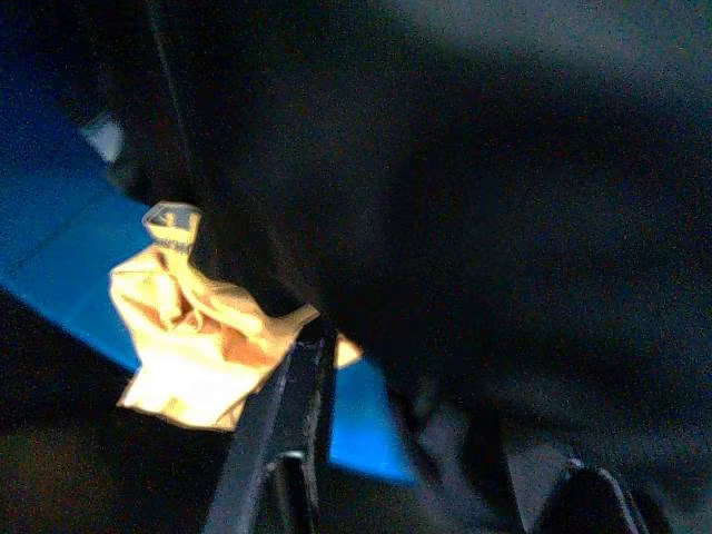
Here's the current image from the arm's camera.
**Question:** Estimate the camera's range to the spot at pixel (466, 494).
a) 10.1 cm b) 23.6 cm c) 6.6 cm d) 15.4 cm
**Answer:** a

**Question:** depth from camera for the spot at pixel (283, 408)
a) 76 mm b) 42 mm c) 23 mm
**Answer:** a

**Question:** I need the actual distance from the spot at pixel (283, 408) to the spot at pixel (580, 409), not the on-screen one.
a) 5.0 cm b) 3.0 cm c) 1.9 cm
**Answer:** a

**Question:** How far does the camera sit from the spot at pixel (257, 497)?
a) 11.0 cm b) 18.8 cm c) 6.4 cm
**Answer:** c

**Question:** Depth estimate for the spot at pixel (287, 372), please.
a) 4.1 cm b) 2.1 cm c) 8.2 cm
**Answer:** c

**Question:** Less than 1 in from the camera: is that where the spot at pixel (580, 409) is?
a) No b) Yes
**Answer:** a

